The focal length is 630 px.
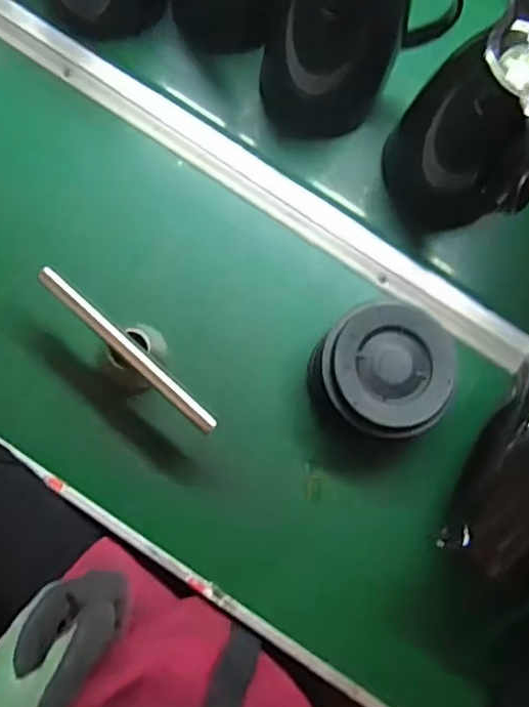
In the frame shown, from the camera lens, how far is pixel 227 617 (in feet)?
1.905

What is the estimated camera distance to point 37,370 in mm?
599

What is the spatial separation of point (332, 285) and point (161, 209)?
0.609ft

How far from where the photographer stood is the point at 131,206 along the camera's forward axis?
24.39 inches

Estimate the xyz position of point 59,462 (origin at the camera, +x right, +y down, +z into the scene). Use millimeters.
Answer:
(-188, 100, 585)

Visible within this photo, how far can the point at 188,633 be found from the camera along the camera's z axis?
0.556 meters

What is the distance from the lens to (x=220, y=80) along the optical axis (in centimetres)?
68.7

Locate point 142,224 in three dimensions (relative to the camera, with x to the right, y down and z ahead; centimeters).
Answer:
(-12.0, -12.6, 61.5)

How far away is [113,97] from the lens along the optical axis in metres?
0.642

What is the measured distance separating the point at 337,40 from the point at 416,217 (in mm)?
193

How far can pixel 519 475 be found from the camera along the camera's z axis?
0.544 meters

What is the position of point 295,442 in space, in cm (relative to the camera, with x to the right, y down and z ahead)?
(2.9, 8.4, 61.0)

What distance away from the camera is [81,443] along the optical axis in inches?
23.32

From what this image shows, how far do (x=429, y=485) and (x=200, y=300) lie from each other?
277 millimetres

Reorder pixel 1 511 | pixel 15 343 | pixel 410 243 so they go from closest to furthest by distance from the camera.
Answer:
pixel 1 511 < pixel 15 343 < pixel 410 243

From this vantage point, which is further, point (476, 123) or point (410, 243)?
point (410, 243)

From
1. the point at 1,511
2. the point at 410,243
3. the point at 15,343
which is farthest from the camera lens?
the point at 410,243

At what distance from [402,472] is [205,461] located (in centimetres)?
18.6

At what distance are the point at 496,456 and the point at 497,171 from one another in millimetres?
249

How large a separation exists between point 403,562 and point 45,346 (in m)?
0.394

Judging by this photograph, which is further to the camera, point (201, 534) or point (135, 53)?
point (135, 53)

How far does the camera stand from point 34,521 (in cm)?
54.5

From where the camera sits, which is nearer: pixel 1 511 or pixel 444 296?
pixel 1 511
